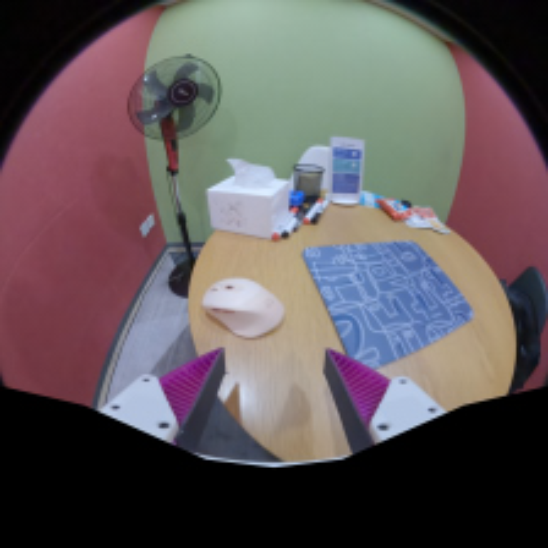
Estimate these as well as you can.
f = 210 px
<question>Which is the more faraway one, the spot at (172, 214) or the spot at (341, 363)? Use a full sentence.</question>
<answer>Seen from the camera, of the spot at (172, 214) and the spot at (341, 363) the further one is the spot at (172, 214).</answer>
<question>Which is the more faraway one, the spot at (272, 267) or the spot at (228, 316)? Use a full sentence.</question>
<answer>Seen from the camera, of the spot at (272, 267) and the spot at (228, 316) the further one is the spot at (272, 267).</answer>
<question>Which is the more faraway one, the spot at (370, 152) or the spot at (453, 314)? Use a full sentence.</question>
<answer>Seen from the camera, of the spot at (370, 152) and the spot at (453, 314) the further one is the spot at (370, 152).</answer>
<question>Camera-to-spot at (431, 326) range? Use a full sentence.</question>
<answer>The spot at (431, 326) lies at roughly 0.255 meters from the camera.</answer>
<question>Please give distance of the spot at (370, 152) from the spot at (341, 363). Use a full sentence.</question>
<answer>The spot at (341, 363) lies at a distance from the spot at (370, 152) of about 1.442 meters.</answer>
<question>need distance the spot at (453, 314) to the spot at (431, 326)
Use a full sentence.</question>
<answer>The Euclidean distance from the spot at (453, 314) to the spot at (431, 326) measures 0.073 meters.</answer>
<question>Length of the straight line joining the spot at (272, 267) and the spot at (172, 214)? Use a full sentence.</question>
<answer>The straight-line distance between the spot at (272, 267) and the spot at (172, 214) is 1.387 meters.</answer>
